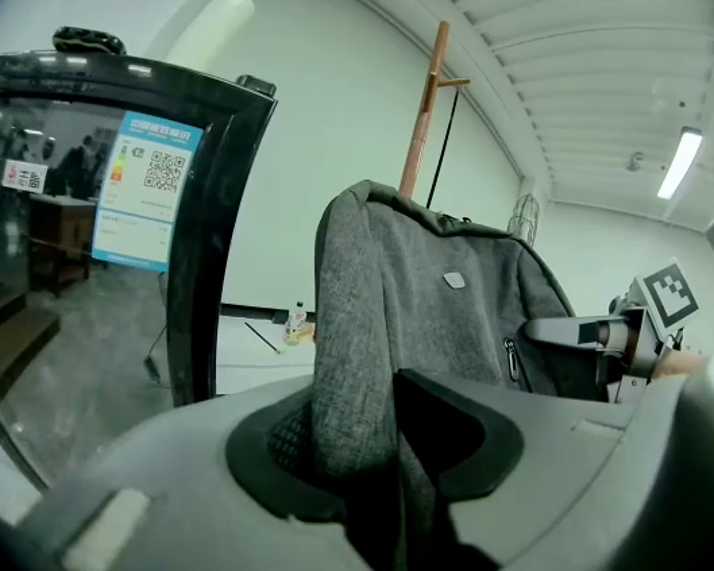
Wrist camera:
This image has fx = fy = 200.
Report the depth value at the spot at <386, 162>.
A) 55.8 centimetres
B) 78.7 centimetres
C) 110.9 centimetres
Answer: C) 110.9 centimetres
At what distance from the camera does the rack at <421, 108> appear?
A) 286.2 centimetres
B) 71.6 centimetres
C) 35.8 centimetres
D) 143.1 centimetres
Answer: C) 35.8 centimetres
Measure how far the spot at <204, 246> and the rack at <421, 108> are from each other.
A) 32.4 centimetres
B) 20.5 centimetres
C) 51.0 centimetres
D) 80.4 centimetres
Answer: C) 51.0 centimetres
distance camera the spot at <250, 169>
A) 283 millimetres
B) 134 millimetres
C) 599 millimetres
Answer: B) 134 millimetres
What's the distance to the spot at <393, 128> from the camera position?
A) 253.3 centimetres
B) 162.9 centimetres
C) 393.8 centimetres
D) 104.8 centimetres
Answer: D) 104.8 centimetres
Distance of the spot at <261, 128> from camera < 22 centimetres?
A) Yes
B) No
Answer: A) Yes
